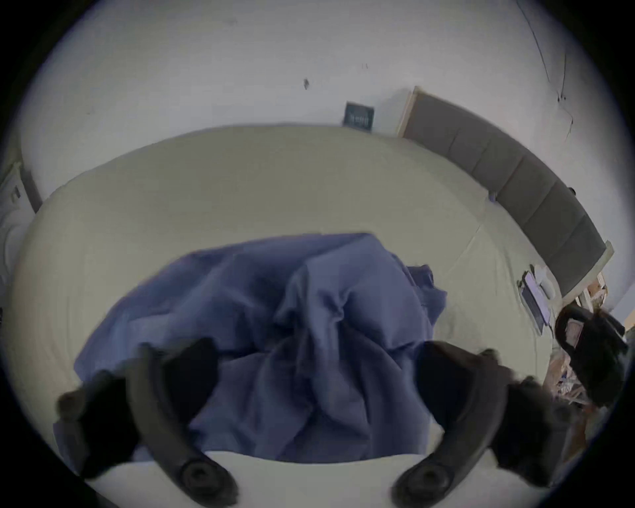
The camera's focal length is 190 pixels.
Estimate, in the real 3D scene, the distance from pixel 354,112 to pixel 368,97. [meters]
0.114 m
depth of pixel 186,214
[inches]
7.9 in
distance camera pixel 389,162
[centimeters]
43.6 cm
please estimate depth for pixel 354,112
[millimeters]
754 mm
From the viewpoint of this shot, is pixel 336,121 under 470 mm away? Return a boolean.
False
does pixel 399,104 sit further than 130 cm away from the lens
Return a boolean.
False
